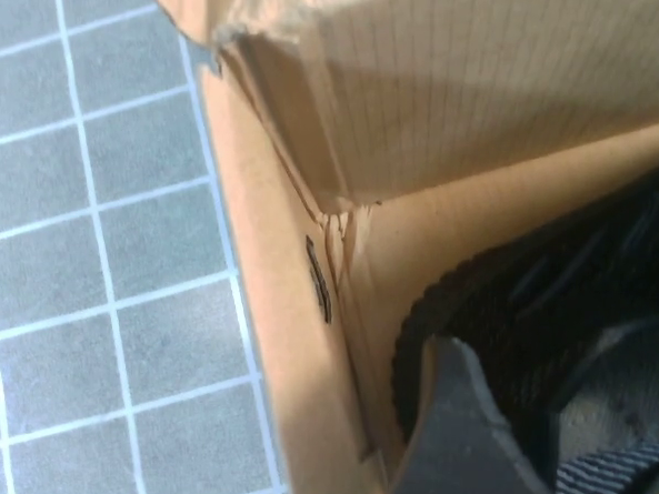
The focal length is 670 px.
Input: Depth of point (466, 163) from the viewer?
Output: 23.4 centimeters
Input: Judge whether the box wall at (303, 339) lies more than 27 centimeters away from the camera. Answer yes or no.
Output: no
Input: the depth at point (645, 154)?
Output: 24.3 centimeters
Input: what depth is point (272, 39) at
Output: 13.8 centimeters
Input: What distance is there between the box wall at (303, 339) and point (466, 163)?
Output: 13.1 centimeters
Input: Relative to the camera, is point (507, 69) farther off than point (655, 163)? Answer yes or no.
Output: no
